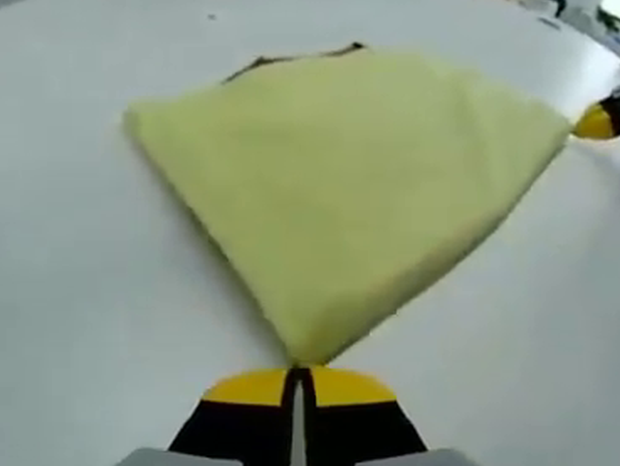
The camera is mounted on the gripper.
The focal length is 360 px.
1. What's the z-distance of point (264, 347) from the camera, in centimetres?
around 13.7 cm
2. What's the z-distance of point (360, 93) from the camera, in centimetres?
around 26.6 cm
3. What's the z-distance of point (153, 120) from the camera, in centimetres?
around 21.3 cm
